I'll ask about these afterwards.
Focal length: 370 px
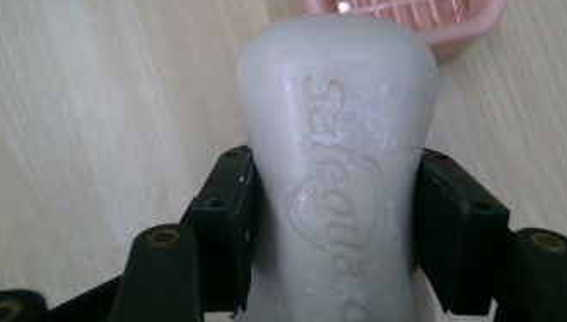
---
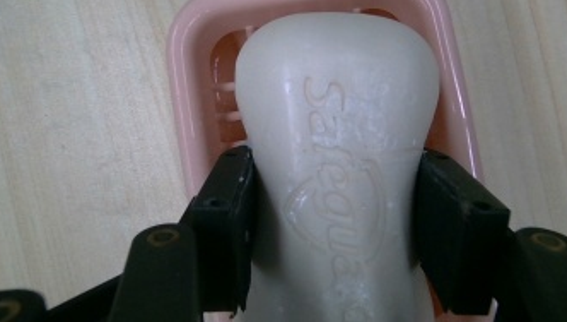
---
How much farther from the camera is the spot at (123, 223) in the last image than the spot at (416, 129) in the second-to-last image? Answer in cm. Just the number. 6.0
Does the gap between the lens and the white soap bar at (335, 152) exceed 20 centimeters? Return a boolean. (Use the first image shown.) False
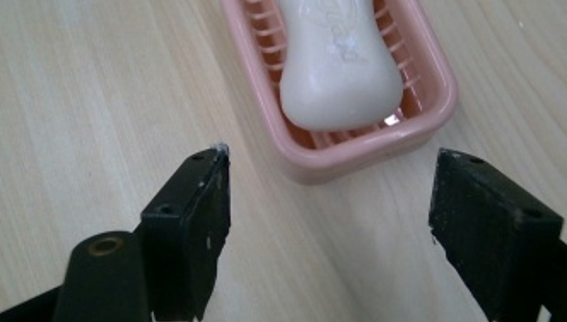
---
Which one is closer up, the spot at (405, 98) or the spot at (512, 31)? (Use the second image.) spot at (405, 98)
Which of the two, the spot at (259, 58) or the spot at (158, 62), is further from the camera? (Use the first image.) spot at (158, 62)
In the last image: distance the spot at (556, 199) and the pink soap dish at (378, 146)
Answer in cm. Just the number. 10.1
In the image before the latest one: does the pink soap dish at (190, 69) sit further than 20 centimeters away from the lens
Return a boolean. False
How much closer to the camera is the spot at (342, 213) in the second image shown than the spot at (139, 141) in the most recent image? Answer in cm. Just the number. 11.5
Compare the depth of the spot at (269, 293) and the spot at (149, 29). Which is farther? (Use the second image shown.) spot at (149, 29)
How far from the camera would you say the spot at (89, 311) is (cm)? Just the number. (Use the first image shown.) 6.5
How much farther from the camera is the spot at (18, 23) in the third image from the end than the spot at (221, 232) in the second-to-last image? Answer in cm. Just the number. 10.2
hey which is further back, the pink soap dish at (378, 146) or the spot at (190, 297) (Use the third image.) pink soap dish at (378, 146)
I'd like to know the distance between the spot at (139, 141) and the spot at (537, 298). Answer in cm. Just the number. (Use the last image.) 17.4
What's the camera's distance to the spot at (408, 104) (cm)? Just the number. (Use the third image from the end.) 7.7
